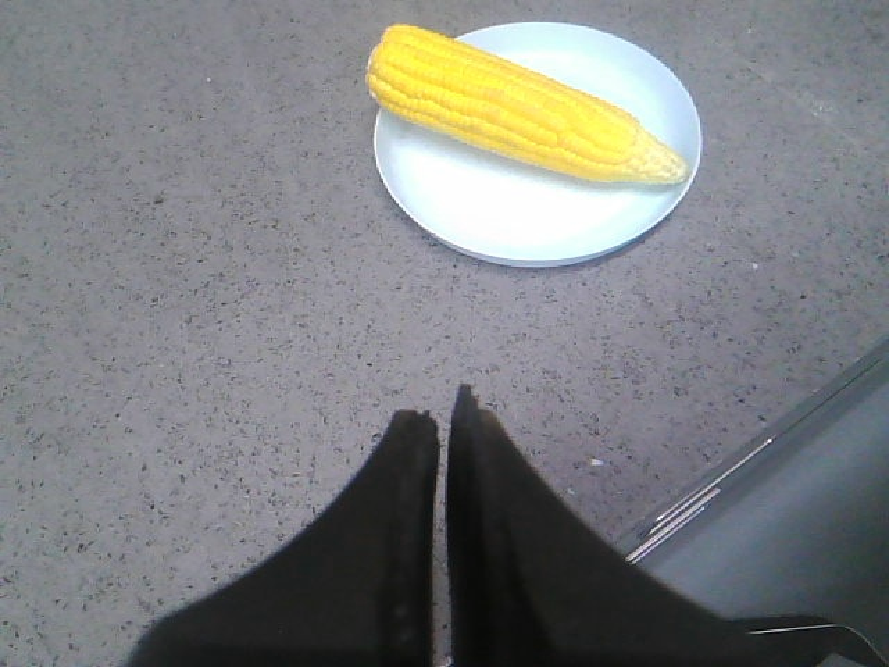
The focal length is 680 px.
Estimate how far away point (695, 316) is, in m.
0.34
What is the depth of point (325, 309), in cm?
35.7
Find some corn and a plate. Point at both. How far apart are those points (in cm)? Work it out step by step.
Corn: pixel (454, 89), depth ~ 36.0 cm
Plate: pixel (504, 211), depth ~ 37.6 cm
Difference across the image ~ 6.8 cm
Depth difference = 37.6 - 36.0 = 1.6 cm
Straight-line distance = sqrt(difference across the image**2 + depth difference**2) = sqrt(6.8**2 + 1.6**2) = 7.0 cm
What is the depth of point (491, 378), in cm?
33.0
